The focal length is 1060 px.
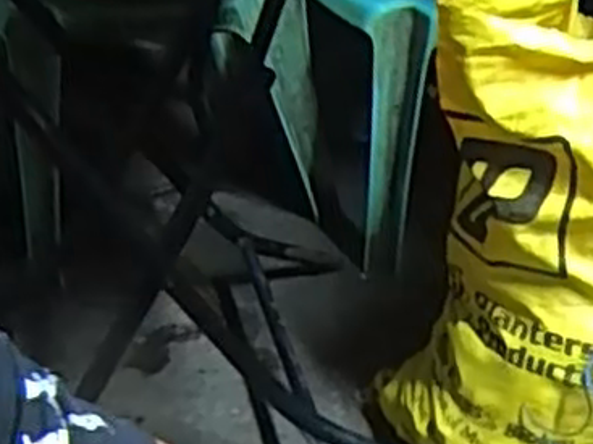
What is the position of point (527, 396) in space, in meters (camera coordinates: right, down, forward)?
(0.238, 0.180, 1.085)

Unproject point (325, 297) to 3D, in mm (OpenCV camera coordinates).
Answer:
(45, 116, 1632)

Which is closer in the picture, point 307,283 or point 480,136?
point 480,136

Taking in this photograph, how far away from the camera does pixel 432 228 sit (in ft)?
5.02

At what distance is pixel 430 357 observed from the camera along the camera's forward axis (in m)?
1.25

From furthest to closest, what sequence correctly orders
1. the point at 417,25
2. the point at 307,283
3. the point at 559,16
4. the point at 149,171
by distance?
the point at 149,171 → the point at 307,283 → the point at 417,25 → the point at 559,16

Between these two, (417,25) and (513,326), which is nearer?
(513,326)

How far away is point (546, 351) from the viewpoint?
42.31 inches

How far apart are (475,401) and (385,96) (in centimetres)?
57.0

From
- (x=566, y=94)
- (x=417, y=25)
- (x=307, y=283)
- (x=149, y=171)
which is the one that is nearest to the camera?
(x=566, y=94)

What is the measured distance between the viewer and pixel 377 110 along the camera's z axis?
157.3 cm

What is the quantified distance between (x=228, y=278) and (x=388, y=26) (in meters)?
0.46

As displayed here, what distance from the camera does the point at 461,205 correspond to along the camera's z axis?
3.724 ft

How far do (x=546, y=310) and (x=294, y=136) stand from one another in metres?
0.73

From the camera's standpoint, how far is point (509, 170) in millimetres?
1049

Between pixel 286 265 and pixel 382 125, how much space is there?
0.27m

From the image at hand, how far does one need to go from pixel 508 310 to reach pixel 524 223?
109mm

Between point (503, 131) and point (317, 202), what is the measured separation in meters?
0.81

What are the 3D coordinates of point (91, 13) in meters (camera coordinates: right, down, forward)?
(-0.299, -0.305, 1.580)

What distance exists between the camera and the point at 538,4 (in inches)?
44.28

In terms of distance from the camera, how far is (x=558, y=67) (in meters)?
1.01

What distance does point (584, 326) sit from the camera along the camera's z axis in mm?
1059

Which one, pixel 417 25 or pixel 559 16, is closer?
pixel 559 16
